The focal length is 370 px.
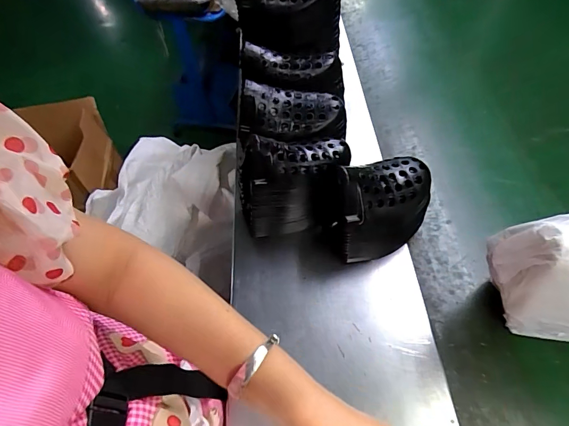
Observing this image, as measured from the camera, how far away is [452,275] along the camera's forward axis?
48.9 centimetres

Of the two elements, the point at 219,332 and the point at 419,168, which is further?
the point at 419,168

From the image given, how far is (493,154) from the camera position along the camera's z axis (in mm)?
614

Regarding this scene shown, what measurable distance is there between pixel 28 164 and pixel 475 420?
0.47 metres

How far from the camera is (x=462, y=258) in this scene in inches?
19.83

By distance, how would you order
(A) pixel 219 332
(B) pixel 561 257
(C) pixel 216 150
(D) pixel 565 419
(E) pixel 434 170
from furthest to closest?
(C) pixel 216 150, (E) pixel 434 170, (D) pixel 565 419, (A) pixel 219 332, (B) pixel 561 257

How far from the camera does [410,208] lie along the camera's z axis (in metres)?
0.45

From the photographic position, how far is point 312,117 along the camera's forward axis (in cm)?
50.6

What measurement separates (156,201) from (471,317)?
2.108ft

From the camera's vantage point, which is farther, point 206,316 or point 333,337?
point 333,337

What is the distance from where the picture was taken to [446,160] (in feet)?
1.99

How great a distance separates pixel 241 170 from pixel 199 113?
49.12 inches

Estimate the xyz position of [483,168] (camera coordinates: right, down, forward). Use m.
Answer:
(0.318, -0.072, 0.596)

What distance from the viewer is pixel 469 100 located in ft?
2.52

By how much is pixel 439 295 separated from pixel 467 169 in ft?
0.76

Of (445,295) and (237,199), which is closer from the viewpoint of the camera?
(445,295)

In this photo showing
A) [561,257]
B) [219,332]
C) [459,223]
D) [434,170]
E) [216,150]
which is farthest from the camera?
[216,150]

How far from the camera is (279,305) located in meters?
0.46

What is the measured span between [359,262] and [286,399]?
24.8 centimetres

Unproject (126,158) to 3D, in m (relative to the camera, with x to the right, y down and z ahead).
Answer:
(-0.388, -0.134, 0.916)

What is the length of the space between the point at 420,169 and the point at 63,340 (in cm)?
41.2

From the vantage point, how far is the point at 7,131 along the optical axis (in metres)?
0.24

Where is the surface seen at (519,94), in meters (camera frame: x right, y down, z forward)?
(0.494, -0.248, 0.782)
